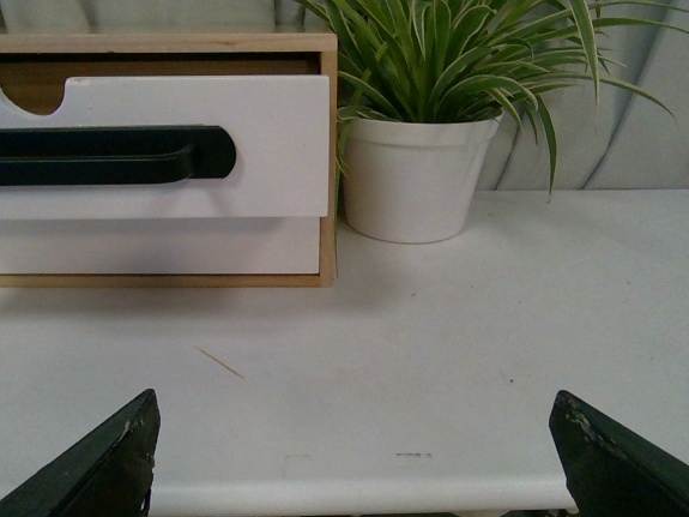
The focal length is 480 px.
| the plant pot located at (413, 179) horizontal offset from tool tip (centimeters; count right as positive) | +9.9 |
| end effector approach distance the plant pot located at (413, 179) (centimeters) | 39.5 |
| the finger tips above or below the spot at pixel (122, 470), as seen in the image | above |
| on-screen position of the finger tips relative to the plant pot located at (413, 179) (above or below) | below |
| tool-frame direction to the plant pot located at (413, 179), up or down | down |
